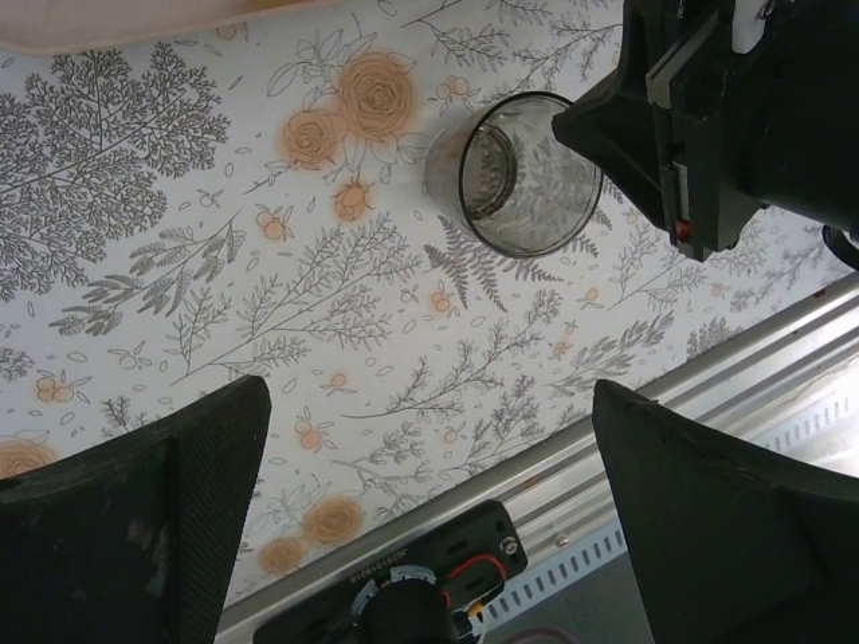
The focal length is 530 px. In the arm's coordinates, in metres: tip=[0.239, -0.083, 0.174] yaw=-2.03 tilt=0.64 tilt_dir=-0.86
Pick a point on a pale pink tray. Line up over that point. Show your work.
Pale pink tray: at (34, 26)
Spot straight below the gripper: (351, 276)
Error right in the picture ~ -0.135 m
Error up in the picture ~ 0.121 m
Picture right, in the arm's axes = (cos(yaw), sin(yaw)) = (cos(-2.03), sin(-2.03)) = (-0.443, -0.896)
Picture up, in the arm's axes = (-sin(yaw), cos(yaw)) = (0.896, -0.443)
Move = error right * picture right + error up * picture up = -0.135 * (-0.443, -0.896) + 0.121 * (0.896, -0.443) = (0.168, 0.067) m
New position = tip + move = (0.239, -0.083) + (0.168, 0.067) = (0.407, -0.016) m
Distance to move = sqrt(0.168**2 + 0.067**2) = 0.181 m
Lined up already (within 0.02 m)? 0.181 >= 0.02, so no
